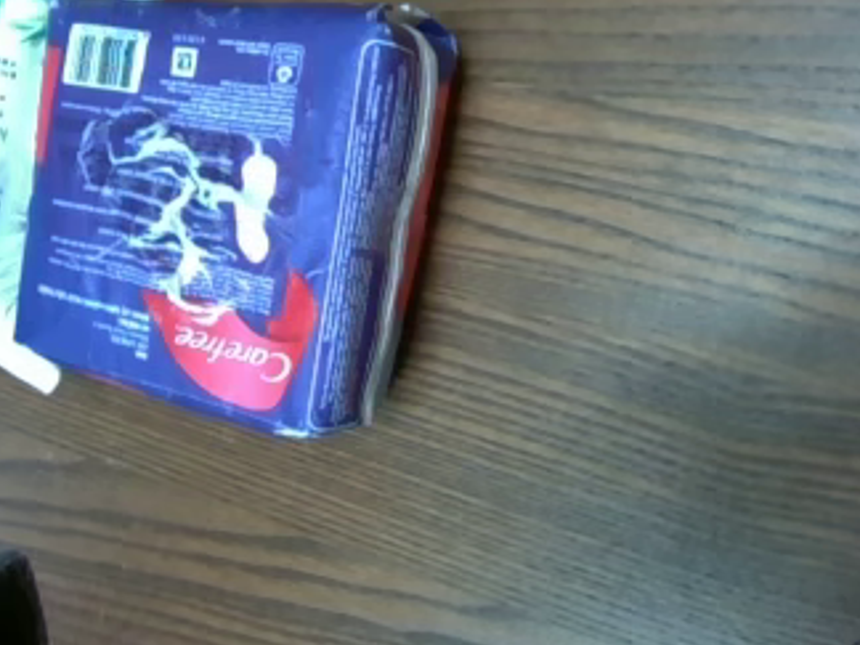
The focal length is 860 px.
Which side edge of the image, right or left, would the purple packet seen at <240, 126> reach first if pushed sideways along the shortest route out?
a. left b. right
a. left
A stop to keep the purple packet seen at <240, 126> from being shoved away by the gripper should go on which side of the purple packet seen at <240, 126>, left or right, in the camera's view?
a. left b. right
a. left
